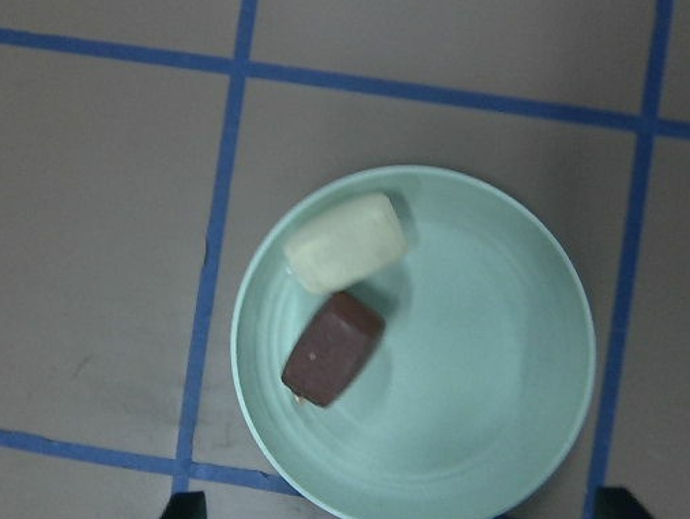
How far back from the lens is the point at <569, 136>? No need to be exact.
369 mm
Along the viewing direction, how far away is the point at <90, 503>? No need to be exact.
382 mm
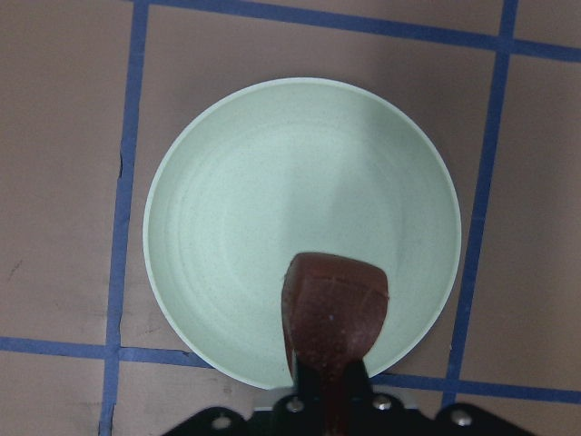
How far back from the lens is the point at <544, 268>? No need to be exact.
297 mm
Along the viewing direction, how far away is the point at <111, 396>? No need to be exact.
296 mm
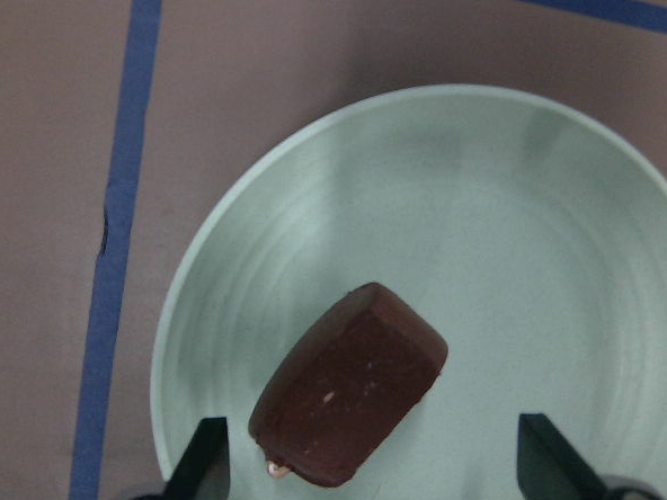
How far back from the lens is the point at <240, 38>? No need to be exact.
180 mm
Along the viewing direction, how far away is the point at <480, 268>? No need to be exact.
196 mm
